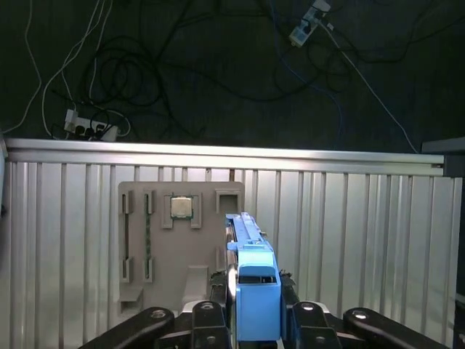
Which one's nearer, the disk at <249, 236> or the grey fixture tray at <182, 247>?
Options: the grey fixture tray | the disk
the disk
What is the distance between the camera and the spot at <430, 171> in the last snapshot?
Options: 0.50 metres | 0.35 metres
0.50 metres
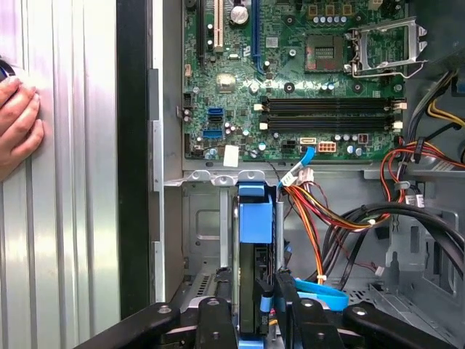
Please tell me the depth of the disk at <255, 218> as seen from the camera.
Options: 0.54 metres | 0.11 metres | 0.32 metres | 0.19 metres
0.19 metres
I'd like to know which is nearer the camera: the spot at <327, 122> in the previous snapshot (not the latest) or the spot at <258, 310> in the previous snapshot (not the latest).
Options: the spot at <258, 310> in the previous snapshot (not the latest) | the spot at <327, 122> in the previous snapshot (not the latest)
the spot at <258, 310> in the previous snapshot (not the latest)
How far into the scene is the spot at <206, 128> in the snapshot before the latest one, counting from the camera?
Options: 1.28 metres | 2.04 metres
1.28 metres
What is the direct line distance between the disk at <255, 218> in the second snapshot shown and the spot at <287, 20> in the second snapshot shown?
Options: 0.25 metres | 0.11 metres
0.25 metres
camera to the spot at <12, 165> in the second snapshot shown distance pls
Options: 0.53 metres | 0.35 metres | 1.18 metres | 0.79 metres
0.35 metres
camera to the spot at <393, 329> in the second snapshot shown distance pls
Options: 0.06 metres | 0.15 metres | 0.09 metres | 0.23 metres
0.09 metres
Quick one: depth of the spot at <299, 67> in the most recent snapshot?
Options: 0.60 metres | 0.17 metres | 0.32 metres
0.32 metres
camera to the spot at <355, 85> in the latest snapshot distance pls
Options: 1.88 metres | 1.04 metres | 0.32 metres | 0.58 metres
0.32 metres
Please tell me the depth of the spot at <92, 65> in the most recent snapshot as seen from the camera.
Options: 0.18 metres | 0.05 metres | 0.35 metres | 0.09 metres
0.35 metres
